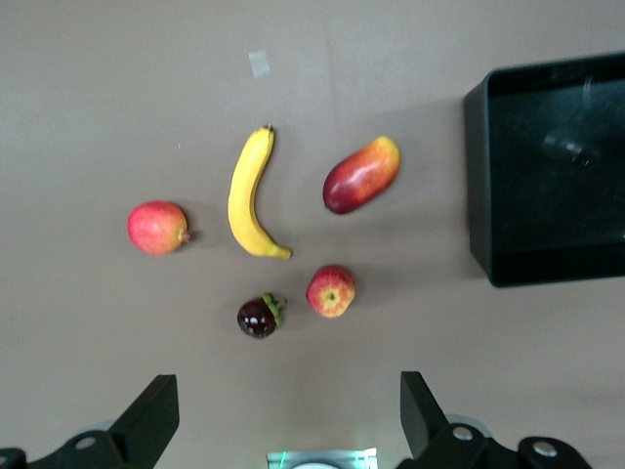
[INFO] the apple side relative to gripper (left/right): right
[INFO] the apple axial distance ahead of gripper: 358 mm
